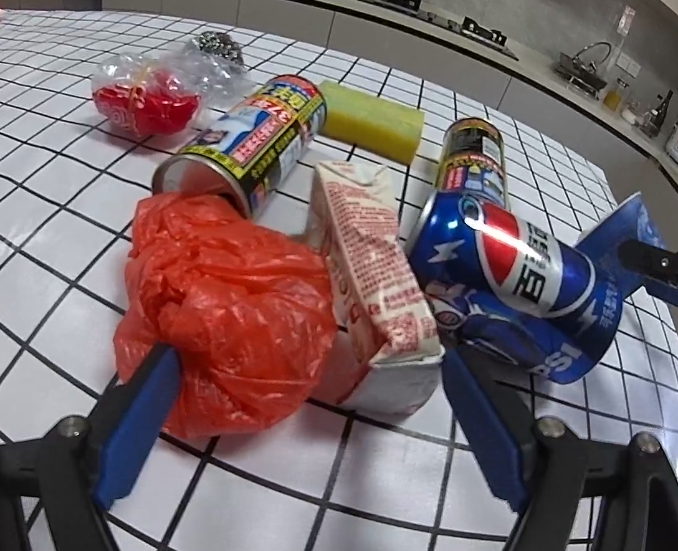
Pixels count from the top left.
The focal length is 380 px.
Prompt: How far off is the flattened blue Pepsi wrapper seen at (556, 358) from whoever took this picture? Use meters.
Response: About 0.147 m.

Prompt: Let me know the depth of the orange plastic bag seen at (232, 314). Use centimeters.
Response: 10.7 cm, roughly.

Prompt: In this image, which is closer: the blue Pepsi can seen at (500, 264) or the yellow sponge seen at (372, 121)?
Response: The blue Pepsi can, it seems.

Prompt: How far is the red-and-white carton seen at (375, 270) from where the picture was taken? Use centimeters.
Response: Somewhere near 13.0 cm.

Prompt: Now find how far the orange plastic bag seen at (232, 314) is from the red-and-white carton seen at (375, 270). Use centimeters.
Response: The distance is about 5.0 cm.

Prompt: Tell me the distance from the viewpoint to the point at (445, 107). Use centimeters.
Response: The depth is 41.0 cm.

